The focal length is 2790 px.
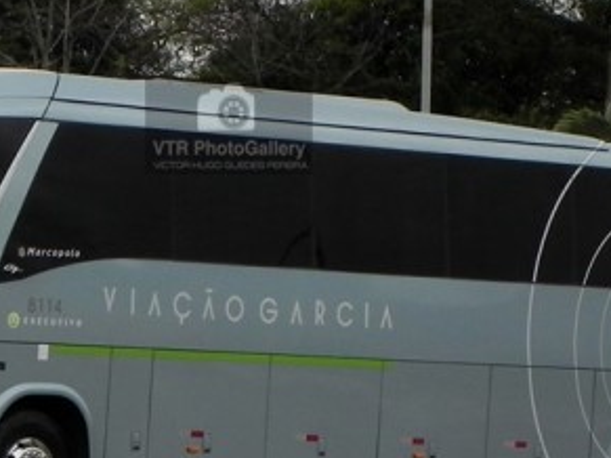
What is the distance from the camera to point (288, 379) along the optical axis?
21547 millimetres

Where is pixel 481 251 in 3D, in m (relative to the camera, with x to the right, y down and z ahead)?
(1.43, 0.18, 22.76)

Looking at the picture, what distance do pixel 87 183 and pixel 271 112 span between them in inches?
77.2

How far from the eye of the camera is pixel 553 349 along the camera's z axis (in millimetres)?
23384

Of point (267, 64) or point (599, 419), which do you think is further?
point (267, 64)

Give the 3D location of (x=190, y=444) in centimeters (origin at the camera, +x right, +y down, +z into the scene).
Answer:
(-86, 161, 2093)

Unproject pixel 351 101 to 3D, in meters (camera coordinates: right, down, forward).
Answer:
(0.37, -1.00, 22.07)

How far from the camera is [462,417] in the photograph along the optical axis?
22772 mm

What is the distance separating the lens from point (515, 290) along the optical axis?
75.7 ft

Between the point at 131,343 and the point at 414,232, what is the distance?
2.91 meters

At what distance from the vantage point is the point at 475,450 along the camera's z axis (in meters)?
22.9

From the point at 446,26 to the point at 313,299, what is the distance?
42.1m

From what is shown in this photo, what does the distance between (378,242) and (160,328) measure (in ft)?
7.19

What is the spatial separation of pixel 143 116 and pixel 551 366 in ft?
15.4

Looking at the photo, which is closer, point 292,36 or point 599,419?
point 599,419

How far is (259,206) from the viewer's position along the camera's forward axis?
21132 mm

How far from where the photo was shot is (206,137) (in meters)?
21.0

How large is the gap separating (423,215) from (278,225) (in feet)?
5.10

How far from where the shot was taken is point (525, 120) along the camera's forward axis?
195ft

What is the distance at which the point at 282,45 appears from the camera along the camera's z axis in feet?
199

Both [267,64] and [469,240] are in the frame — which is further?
[267,64]
